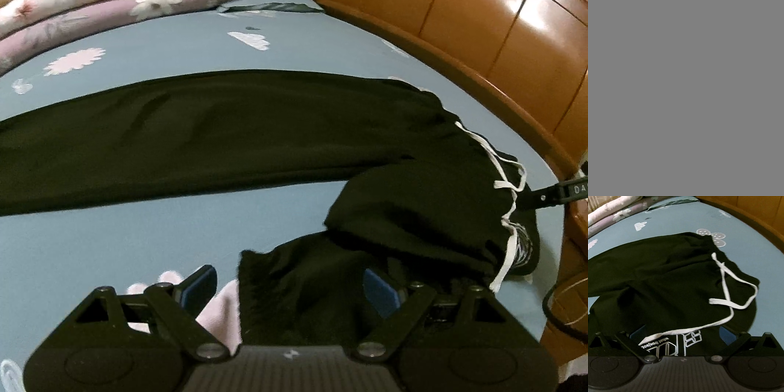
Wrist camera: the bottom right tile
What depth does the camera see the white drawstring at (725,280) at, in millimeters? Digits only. 233
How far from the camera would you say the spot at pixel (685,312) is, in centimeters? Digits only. 21.6
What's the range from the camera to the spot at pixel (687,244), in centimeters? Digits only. 32.2
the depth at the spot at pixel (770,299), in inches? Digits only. 9.1
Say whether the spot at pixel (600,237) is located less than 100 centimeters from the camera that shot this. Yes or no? Yes
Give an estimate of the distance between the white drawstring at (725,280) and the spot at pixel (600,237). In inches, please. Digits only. 31.2
